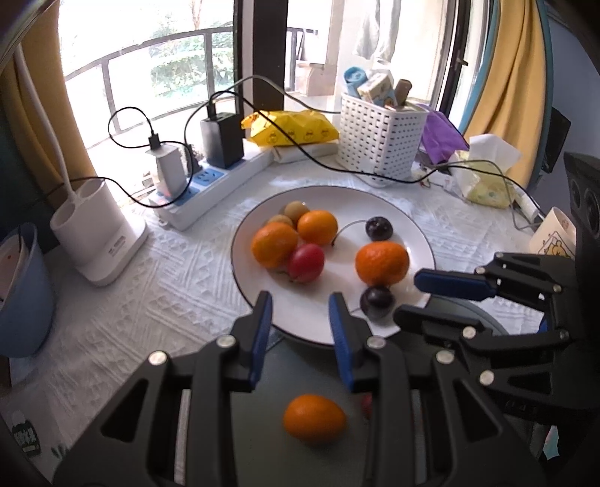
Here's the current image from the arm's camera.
When the red tomato at [307, 261] is spotted after the power strip during a straight side-to-side glance across the photo, toward which side, left or right, is the glance moving? -> right
If a reach ended at the red tomato at [307, 261] instead of the power strip, which way must the arm go to fix it, right or left? -> left
Switching sharp focus from the power strip to the small orange fruit at [382, 262], should the focus distance move nearer or farther? -> nearer
With one ping from a sonar on the camera, would it pick up the echo off the power strip after the one off the small orange fruit at [382, 262]? -> yes
